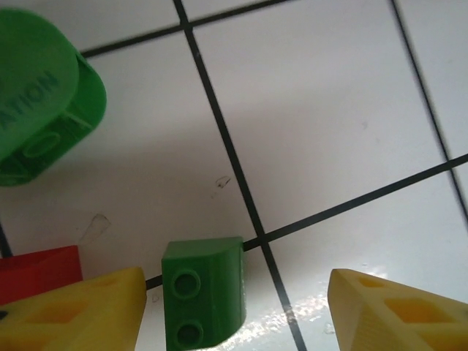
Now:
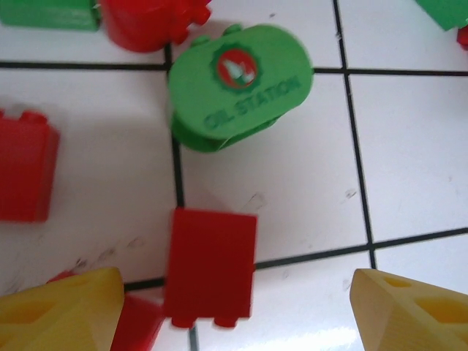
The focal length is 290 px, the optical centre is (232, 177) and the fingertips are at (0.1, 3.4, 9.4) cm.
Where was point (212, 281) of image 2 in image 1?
out of view
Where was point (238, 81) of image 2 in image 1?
out of view
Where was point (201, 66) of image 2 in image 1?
out of view
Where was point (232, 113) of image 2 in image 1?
out of view
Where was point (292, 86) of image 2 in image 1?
[46, 87]
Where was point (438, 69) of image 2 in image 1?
out of view
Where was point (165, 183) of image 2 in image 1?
out of view
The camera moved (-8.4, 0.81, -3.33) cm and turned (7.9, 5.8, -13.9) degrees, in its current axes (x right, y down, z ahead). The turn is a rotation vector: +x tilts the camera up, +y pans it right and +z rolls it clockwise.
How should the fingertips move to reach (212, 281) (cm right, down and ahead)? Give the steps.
Match in image 1: out of view, so can't triangulate
Depth by eye: about 10.3 cm
Right of the camera = (x - centre x) * depth / focal length = (212 - 232) * 10.3 / 290 = -0.7 cm
Down from the camera = (y - centre y) * depth / focal length = (281 - 177) * 10.3 / 290 = 3.7 cm
Offset = (right, down, depth) - fingertips = (-0.7, 3.7, 10.3) - (0.1, 3.4, 9.4) = (-0.8, 0.3, 0.9) cm
Between the fingers? maybe
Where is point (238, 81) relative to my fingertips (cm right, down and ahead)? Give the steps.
Match in image 1: out of view, so can't triangulate
Depth by eye: about 11.4 cm
Right of the camera = (x - centre x) * depth / focal length = (238 - 232) * 11.4 / 290 = 0.2 cm
Down from the camera = (y - centre y) * depth / focal length = (81 - 177) * 11.4 / 290 = -3.8 cm
Offset = (right, down, depth) - fingertips = (0.2, -3.8, 11.4) - (0.1, 3.4, 9.4) = (0.1, -7.2, 2.0) cm
Between the fingers? no
